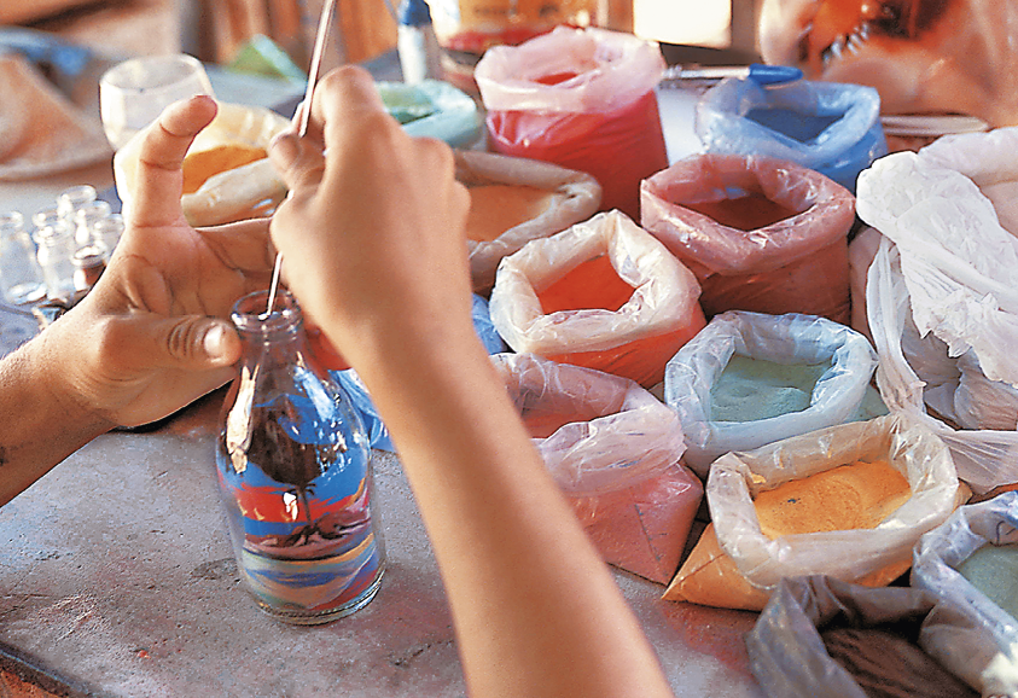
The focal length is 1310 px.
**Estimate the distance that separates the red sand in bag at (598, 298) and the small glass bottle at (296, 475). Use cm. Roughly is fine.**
24

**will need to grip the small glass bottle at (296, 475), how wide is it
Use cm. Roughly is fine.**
6

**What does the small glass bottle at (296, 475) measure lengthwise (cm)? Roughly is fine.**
15

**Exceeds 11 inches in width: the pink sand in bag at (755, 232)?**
no

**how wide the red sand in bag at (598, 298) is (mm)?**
110

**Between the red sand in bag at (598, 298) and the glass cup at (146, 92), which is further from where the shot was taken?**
glass cup

